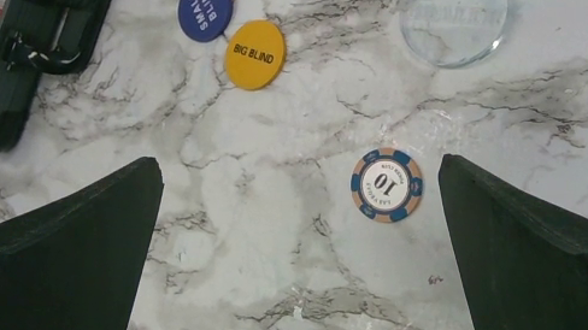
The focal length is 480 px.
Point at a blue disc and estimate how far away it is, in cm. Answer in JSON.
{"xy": [204, 12], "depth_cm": 34.0}
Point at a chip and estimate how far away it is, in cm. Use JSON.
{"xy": [386, 182], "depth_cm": 25.6}
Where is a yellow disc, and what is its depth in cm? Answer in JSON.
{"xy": [256, 56], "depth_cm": 31.3}
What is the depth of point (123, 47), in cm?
38.6
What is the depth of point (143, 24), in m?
0.379
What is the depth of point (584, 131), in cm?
21.7
